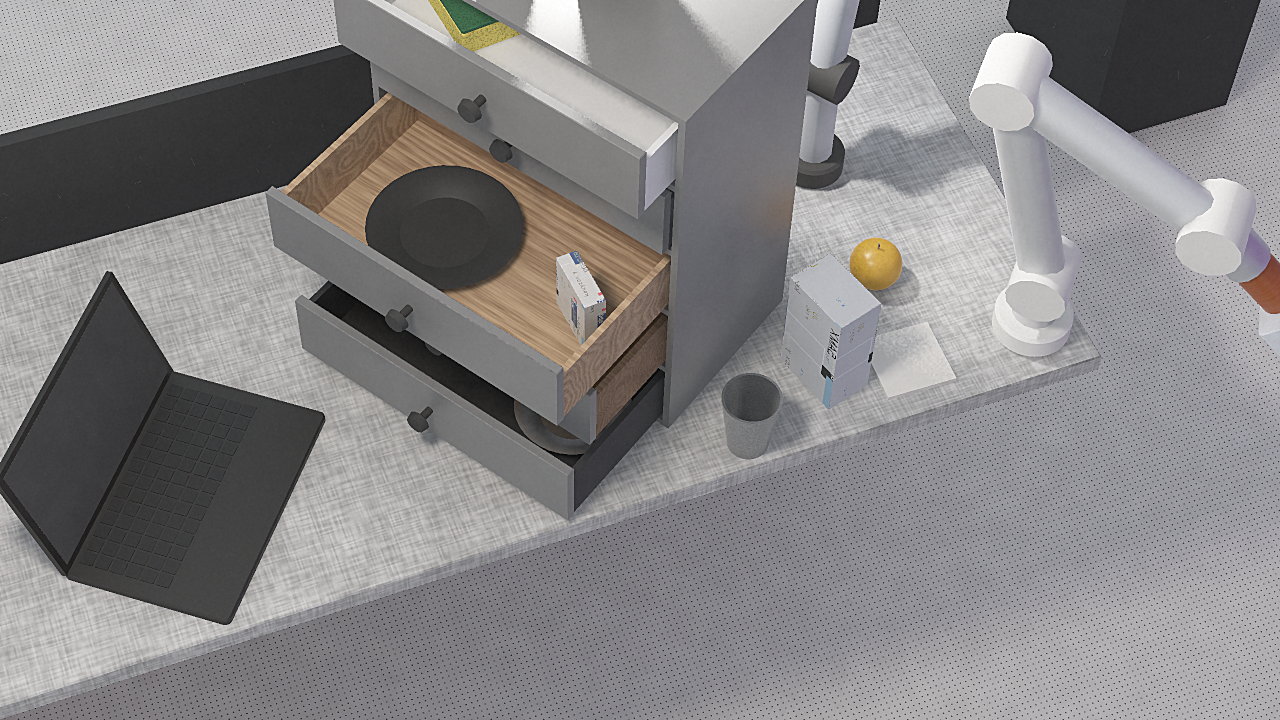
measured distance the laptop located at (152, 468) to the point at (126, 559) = 0.13 metres
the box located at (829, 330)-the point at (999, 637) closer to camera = the box located at (829, 330)
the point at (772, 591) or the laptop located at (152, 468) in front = the laptop located at (152, 468)
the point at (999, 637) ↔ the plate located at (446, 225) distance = 1.41 metres
